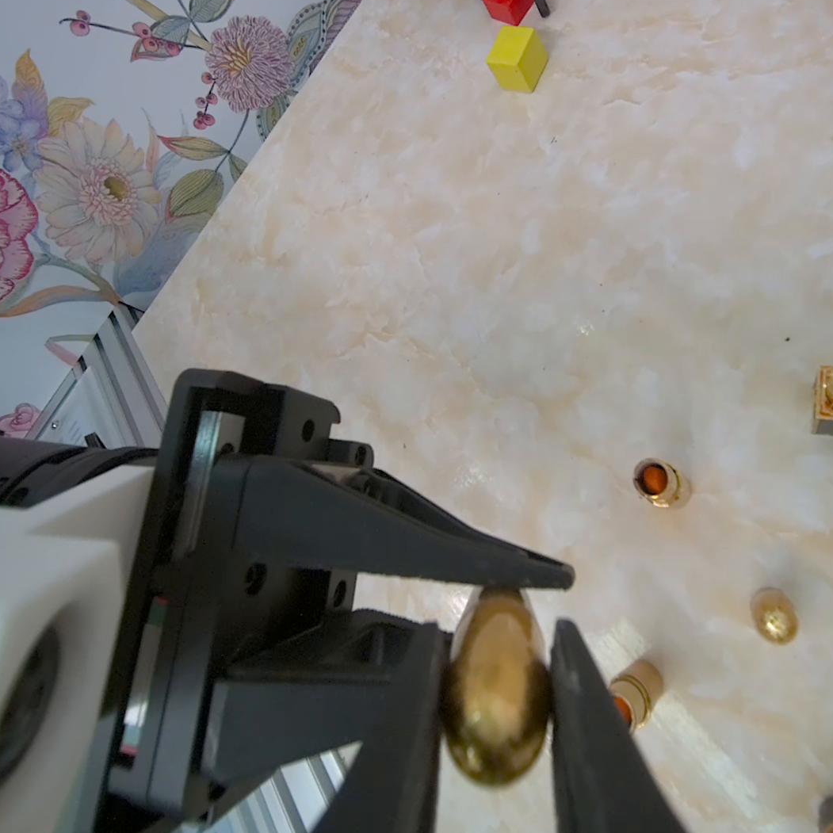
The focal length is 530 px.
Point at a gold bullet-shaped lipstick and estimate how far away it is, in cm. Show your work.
Location: (494, 709)
Edge pixels: (444, 680), (550, 693)
Size in the image = √((550 − 444)² + (693 − 680)²) = 107 px
True size ≈ 1.6 cm
Distance = focal length × true size / size in the image = 530 × 1.6 / 107 = 7.9 cm
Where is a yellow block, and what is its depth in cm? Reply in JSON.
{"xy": [515, 59], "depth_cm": 37.8}
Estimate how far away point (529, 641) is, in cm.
8.9
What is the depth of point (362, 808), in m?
0.059
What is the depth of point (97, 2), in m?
0.457
